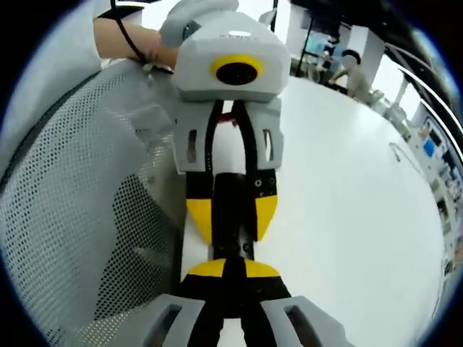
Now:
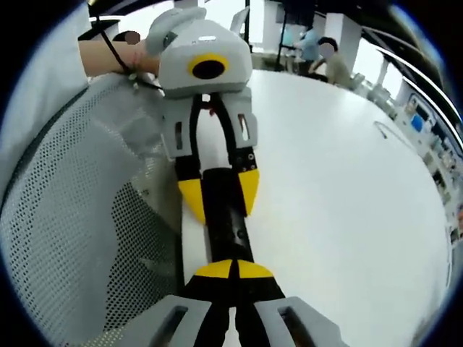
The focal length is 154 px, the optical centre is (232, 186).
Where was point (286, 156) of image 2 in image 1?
[301, 172]
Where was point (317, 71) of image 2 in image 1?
[337, 82]
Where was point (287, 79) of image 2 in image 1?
[307, 87]
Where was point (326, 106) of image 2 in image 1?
[345, 121]
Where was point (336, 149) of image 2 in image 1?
[351, 169]
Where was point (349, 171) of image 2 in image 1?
[360, 195]
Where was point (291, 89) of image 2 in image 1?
[312, 98]
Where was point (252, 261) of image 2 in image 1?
hidden
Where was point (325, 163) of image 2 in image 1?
[339, 183]
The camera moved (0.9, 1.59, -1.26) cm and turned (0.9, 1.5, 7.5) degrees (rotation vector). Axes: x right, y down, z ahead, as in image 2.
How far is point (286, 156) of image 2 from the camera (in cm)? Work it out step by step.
Match in image 1: (301, 172)
Lens distortion: too large to triangulate
Estimated depth ≈ 22.0 cm
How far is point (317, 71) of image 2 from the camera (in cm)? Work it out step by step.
Match in image 1: (337, 82)
Lens distortion: too large to triangulate
Estimated depth ≈ 145.4 cm
